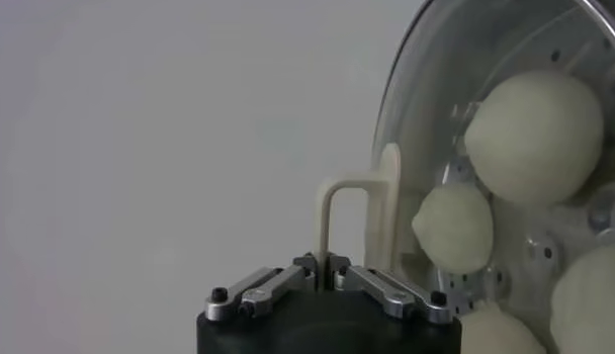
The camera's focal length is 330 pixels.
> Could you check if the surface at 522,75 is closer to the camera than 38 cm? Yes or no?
Yes
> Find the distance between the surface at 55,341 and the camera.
51.0 cm
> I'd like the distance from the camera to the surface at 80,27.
44.7 cm
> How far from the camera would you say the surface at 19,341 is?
50.3 cm
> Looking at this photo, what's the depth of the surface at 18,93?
45.1 cm
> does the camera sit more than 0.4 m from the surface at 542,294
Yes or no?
No
